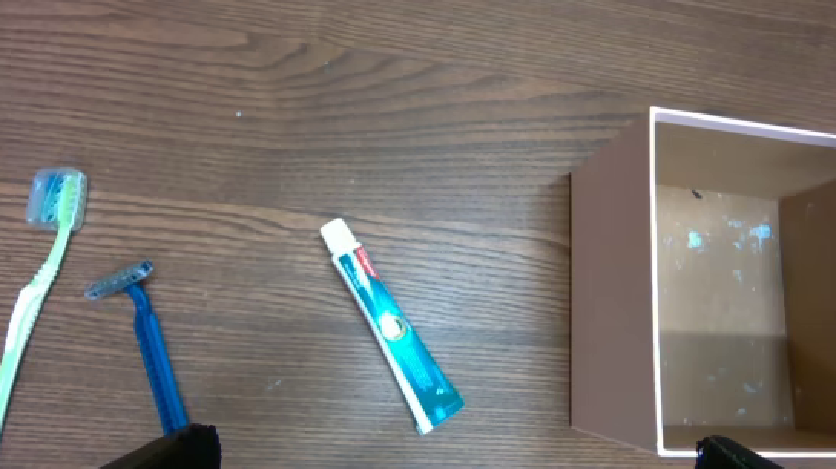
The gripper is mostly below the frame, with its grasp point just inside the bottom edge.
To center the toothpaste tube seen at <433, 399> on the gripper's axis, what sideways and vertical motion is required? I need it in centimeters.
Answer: 1.3 cm to the left / 13.5 cm down
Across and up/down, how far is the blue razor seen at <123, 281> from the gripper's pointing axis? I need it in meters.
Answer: 0.188 m to the left / 0.054 m down
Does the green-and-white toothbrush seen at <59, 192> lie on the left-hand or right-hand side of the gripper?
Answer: left
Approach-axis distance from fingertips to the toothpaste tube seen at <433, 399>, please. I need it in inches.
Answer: 7.0 in
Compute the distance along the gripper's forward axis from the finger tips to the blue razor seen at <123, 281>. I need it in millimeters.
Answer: 180 mm
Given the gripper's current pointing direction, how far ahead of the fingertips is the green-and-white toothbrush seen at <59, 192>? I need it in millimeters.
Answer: 204 mm
